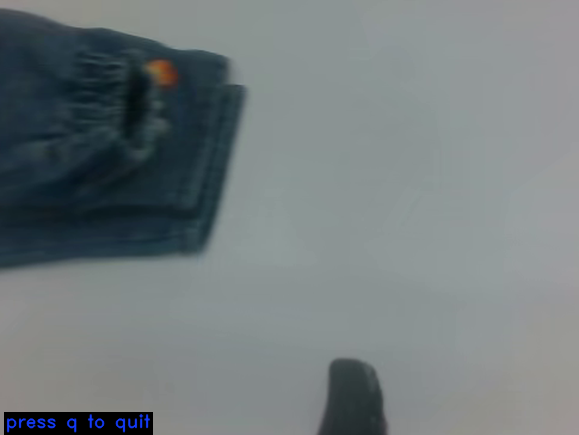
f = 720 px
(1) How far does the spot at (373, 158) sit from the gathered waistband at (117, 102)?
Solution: Roughly 0.208 m
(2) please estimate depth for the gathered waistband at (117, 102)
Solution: Roughly 0.534 m
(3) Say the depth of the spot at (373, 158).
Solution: Roughly 0.595 m
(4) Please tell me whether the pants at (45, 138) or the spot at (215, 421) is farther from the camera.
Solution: The pants at (45, 138)
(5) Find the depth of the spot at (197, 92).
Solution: Roughly 0.619 m
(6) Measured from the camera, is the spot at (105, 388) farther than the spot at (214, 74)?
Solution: No
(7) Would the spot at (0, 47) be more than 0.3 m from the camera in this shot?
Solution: Yes
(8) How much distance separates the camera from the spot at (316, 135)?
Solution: Roughly 0.610 m
